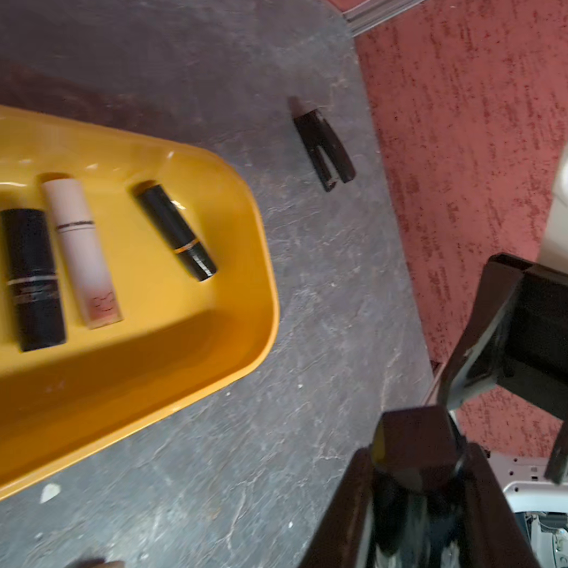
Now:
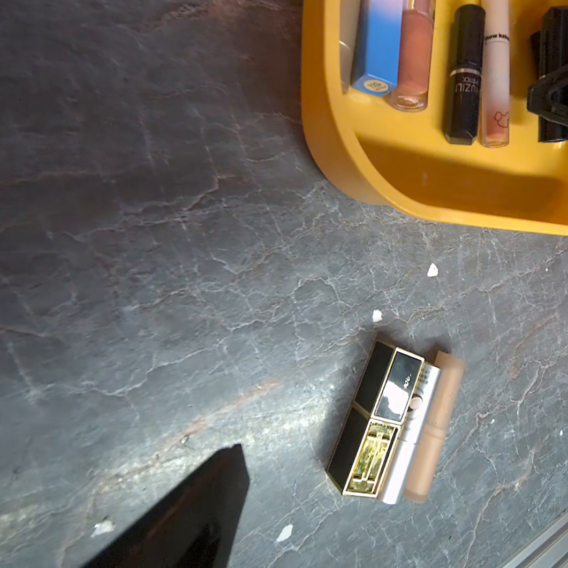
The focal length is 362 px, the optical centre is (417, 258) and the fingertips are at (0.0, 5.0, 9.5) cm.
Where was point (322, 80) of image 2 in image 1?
out of view
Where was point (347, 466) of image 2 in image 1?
out of view
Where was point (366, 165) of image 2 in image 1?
out of view
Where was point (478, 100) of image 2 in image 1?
[56, 301]
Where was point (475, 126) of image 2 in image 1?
[58, 330]
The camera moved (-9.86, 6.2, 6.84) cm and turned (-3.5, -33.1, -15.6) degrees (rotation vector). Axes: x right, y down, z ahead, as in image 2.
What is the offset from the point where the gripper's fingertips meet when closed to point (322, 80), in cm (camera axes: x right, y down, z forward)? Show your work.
Same point in image 1: out of view, so can't triangulate
Estimated depth: about 13.0 cm
Right of the camera: about -3.4 cm
Down from the camera: about -6.0 cm
From the fingertips = (right, down, depth) - fingertips = (-3.4, -6.0, 13.0) - (0.0, 5.0, 9.5) = (-3.4, -11.0, 3.5) cm
If I closed now, would that point be between the fingertips? no
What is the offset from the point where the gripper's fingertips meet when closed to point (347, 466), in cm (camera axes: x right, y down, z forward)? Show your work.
Same point in image 1: out of view, so can't triangulate
Estimated depth: about 19.1 cm
Right of the camera: about -3.7 cm
Down from the camera: about 10.3 cm
From the fingertips = (right, down, depth) - fingertips = (-3.7, 10.3, 19.1) - (0.0, 5.0, 9.5) = (-3.7, 5.3, 9.6) cm
If I closed now, would that point be between the fingertips? no
